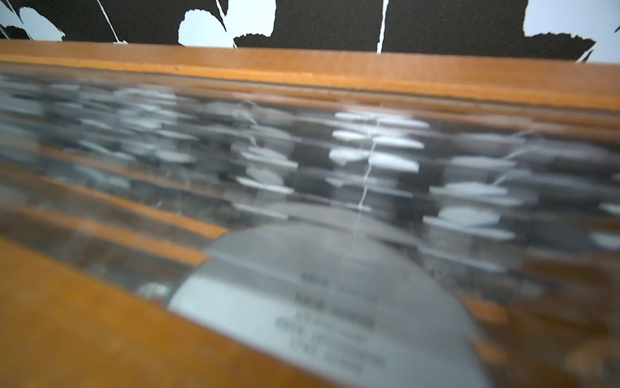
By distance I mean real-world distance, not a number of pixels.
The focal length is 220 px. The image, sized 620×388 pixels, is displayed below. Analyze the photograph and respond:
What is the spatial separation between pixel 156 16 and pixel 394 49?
334 millimetres

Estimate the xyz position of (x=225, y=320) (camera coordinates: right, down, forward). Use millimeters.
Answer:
(-32, 44, 85)

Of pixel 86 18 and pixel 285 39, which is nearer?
pixel 285 39

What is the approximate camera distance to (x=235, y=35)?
0.295 meters

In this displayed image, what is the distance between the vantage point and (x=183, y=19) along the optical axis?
303 mm

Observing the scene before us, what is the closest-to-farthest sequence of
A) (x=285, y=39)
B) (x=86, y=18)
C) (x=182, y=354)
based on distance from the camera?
(x=182, y=354)
(x=285, y=39)
(x=86, y=18)

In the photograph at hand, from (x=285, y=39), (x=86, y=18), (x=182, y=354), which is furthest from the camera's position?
(x=86, y=18)

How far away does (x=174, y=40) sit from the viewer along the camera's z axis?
0.326 meters

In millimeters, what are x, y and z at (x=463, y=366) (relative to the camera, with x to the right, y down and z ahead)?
(53, 53, 73)

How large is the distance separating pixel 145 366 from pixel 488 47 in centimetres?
34.8

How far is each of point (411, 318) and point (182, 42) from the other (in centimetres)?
42.1

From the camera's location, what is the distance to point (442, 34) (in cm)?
22.9

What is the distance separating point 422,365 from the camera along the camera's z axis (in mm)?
73

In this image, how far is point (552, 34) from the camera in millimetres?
204

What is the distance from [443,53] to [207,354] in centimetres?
31.8

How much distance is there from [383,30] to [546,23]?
0.145 m

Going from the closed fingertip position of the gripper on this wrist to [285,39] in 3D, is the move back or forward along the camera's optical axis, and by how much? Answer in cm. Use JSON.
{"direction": "forward", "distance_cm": 18.3}

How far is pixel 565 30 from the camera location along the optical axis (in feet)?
0.658

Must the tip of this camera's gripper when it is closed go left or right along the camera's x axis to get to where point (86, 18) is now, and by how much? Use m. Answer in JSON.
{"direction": "left", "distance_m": 0.356}

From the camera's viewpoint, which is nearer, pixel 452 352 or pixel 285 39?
pixel 452 352

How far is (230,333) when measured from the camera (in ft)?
0.263

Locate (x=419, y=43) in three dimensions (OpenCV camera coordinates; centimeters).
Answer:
(12.4, -16.1, 24.0)

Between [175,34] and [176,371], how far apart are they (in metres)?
0.407

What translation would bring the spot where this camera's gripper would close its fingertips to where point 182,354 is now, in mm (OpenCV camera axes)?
(-40, -5, -27)

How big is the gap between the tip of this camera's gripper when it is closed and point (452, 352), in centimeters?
5.4

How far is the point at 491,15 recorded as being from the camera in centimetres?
20.8
